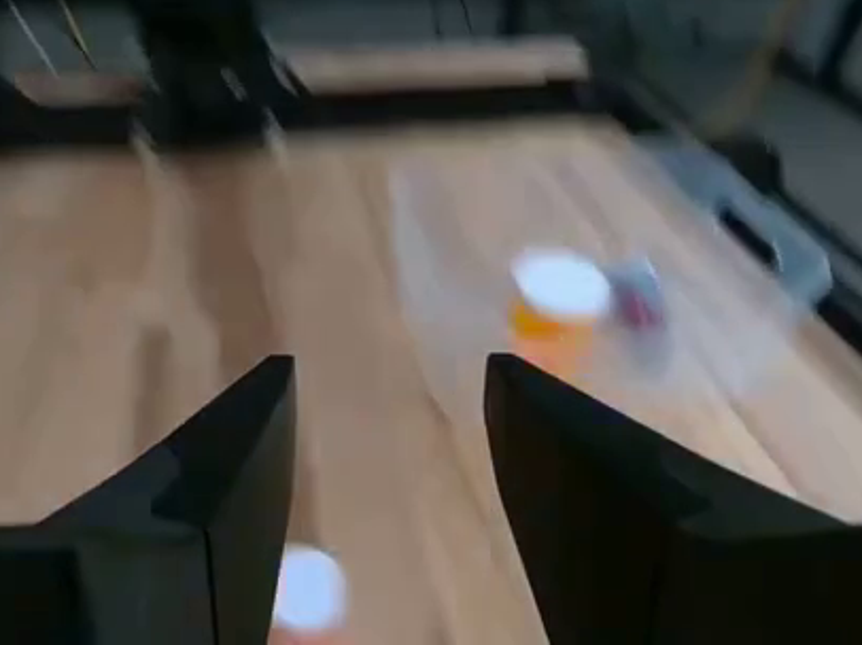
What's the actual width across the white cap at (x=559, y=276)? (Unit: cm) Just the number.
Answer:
4.5
